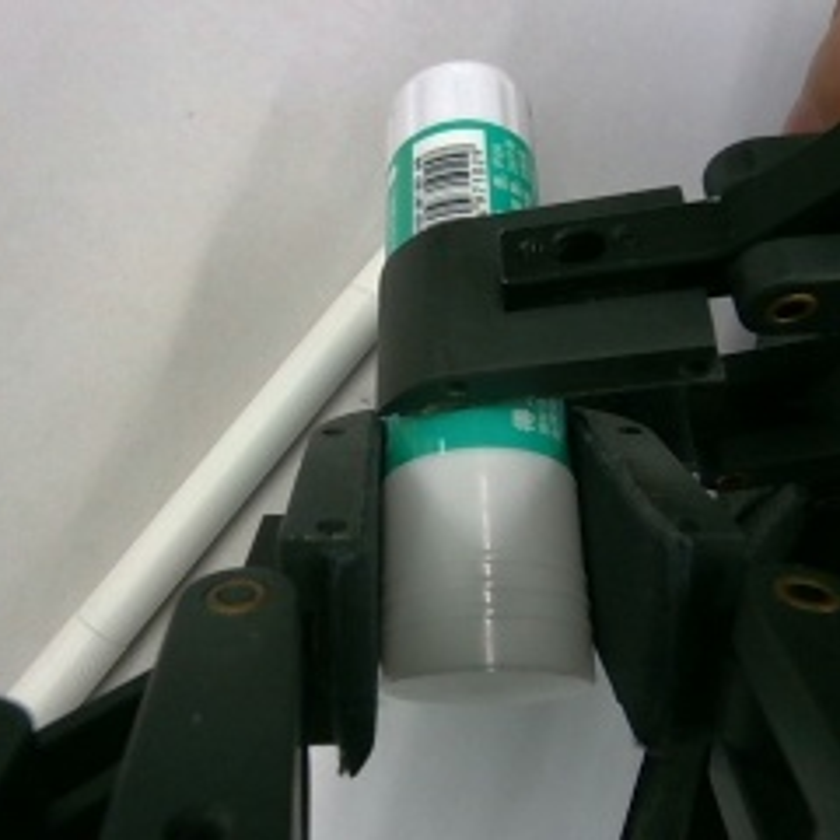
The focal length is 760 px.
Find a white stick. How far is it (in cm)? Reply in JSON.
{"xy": [61, 680], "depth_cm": 14.7}
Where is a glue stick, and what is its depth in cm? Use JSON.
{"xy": [488, 638], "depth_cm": 7.3}
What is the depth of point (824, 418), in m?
0.117
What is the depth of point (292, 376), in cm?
16.7
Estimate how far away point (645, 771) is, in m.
0.175
